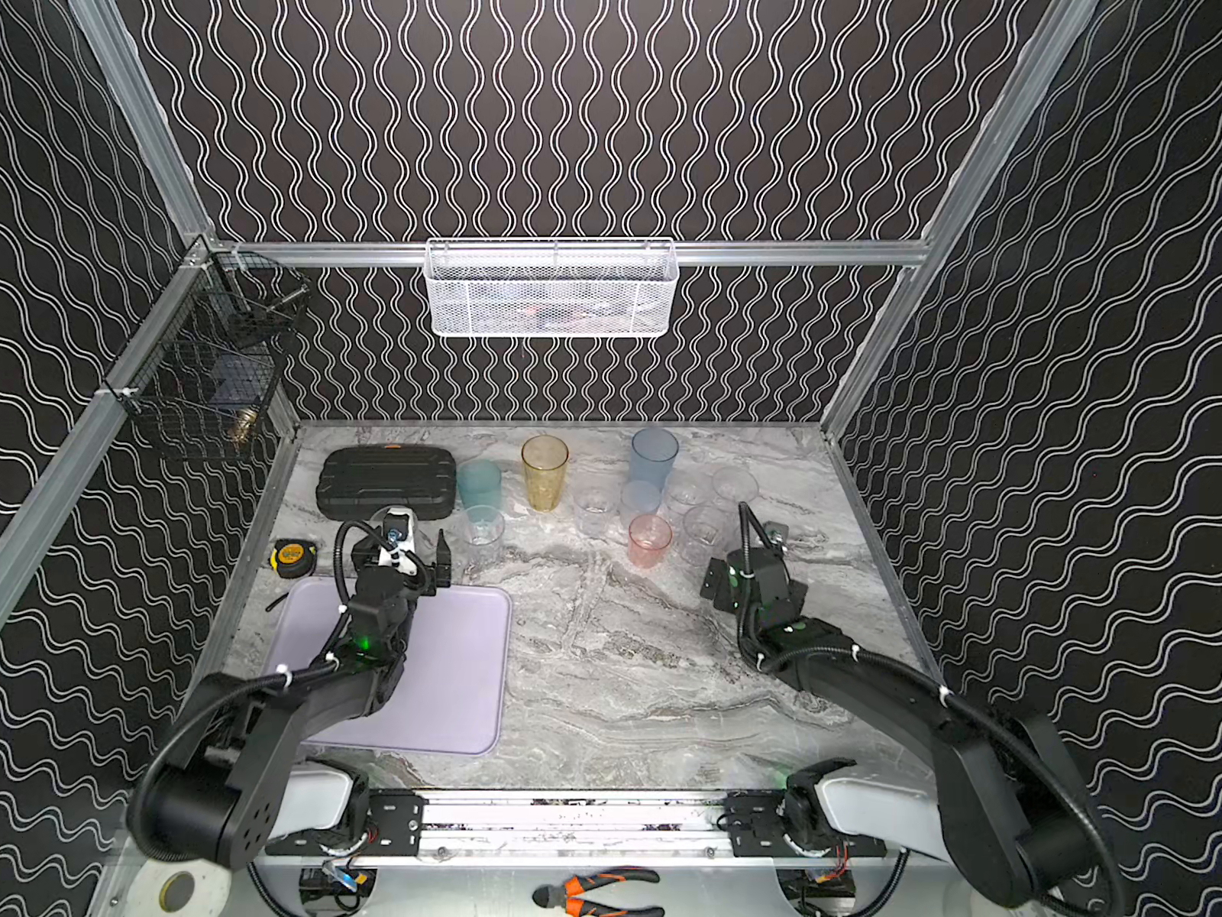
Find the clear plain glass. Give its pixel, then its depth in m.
(596, 500), 1.075 m
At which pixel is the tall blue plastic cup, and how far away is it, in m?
(654, 450), 0.994 m
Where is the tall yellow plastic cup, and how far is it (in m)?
(544, 460), 0.996 m
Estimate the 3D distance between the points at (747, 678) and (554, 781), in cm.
33.8
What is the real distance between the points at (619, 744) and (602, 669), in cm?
11.2
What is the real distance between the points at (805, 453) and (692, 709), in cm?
61.2
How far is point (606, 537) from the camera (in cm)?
105.0
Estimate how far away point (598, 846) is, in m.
0.748
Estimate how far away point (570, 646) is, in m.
0.918
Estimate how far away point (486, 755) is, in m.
0.811
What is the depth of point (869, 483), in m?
1.140
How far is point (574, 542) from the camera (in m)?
1.042
